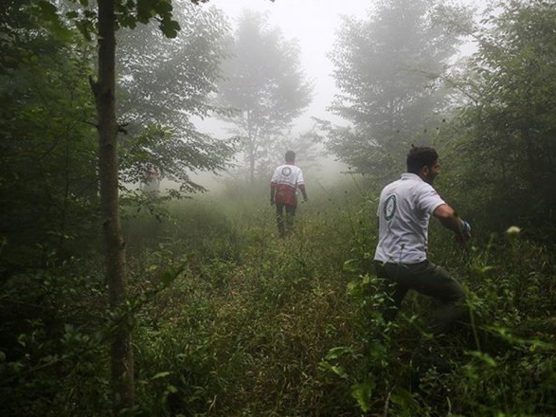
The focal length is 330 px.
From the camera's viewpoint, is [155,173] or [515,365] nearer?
[515,365]

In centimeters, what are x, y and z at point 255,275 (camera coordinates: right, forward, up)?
(-32, 478, -96)

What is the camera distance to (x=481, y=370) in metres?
2.37

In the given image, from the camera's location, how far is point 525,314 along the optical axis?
2.99 metres

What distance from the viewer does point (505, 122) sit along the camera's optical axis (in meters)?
4.31

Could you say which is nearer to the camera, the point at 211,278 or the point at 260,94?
the point at 211,278

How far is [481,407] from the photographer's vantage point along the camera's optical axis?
1833 millimetres

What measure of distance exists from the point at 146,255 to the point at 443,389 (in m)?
4.81

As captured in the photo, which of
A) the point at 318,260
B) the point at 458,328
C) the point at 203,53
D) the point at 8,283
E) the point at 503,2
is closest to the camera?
the point at 8,283

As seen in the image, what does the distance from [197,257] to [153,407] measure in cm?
364

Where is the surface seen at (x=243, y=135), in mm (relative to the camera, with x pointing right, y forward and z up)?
(-1819, 18056, 3976)

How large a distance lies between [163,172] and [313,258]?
14.1 ft

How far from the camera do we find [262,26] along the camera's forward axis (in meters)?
17.6

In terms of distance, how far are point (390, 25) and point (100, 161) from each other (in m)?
12.5

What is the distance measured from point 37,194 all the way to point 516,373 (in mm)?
4147

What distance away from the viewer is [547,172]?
4.15 m

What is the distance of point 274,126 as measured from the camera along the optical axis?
57.8 feet

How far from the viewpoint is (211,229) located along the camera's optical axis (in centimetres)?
743

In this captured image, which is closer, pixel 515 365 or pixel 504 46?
pixel 515 365

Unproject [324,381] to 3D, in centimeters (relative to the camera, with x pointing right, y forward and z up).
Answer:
(41, 285, -150)

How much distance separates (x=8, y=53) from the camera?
3.06m

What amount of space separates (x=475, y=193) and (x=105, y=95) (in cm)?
484

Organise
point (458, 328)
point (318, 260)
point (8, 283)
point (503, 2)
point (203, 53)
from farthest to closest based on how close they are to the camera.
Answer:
point (203, 53) > point (503, 2) > point (318, 260) > point (458, 328) > point (8, 283)
